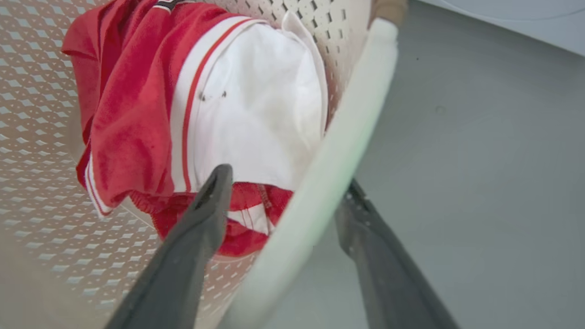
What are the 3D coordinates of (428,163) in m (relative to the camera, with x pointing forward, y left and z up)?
(0.249, -0.118, 0.001)

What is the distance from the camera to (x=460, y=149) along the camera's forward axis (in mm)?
247

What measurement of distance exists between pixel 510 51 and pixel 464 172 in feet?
0.39

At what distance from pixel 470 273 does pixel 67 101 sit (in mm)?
417

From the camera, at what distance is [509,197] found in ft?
0.78

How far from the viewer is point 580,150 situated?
0.766ft

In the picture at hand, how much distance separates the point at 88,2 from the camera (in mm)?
257

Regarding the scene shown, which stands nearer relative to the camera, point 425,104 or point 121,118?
point 121,118

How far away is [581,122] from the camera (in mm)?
236

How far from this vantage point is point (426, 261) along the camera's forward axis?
9.35 inches

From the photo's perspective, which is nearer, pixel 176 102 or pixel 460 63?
pixel 176 102

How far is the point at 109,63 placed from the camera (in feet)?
0.70

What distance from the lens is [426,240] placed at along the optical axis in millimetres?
240

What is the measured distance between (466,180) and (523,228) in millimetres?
55

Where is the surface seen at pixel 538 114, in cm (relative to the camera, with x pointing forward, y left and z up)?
(24.3, -20.9, 4.3)

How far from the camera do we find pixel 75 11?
25.5cm

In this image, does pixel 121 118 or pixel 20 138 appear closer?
pixel 121 118

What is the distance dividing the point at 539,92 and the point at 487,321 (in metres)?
0.20

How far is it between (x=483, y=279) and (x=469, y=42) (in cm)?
20.5

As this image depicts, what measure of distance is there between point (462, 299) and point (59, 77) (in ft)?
1.41

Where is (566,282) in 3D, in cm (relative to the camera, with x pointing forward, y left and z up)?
(22.0, -21.2, -9.1)
